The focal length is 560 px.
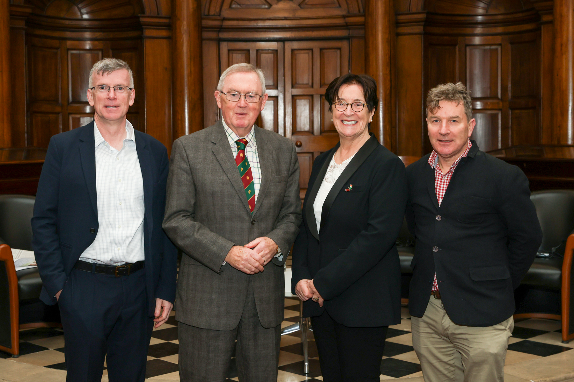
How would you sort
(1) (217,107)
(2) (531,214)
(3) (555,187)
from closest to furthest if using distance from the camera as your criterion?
(2) (531,214)
(3) (555,187)
(1) (217,107)

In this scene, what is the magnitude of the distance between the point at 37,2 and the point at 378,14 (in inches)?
179

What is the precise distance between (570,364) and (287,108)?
512cm

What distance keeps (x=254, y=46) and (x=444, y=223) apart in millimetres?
5905

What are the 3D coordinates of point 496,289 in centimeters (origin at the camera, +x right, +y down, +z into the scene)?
(79, 38, 212)

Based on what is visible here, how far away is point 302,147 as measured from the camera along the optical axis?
7.68 metres

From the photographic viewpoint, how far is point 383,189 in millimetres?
2168

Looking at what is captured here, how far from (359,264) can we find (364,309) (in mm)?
180

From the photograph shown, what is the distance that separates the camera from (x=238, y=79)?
2.24 metres

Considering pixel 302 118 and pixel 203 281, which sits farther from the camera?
pixel 302 118

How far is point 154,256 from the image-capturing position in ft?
7.51

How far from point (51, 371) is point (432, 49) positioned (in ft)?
20.3

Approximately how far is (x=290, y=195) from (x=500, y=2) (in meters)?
6.50

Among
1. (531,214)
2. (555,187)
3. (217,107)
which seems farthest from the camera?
(217,107)

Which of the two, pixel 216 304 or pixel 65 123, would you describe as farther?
pixel 65 123

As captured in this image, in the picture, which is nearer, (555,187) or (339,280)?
(339,280)

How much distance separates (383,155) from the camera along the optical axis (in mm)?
2250

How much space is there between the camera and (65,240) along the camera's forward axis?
2193mm

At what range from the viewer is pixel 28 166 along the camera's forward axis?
596 cm

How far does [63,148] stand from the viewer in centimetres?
222

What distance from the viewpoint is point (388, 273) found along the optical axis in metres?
2.19

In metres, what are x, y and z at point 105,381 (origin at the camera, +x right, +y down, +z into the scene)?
(-1.03, 1.09, 3.17)

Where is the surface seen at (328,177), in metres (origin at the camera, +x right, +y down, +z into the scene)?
(0.17, -0.06, 2.34)
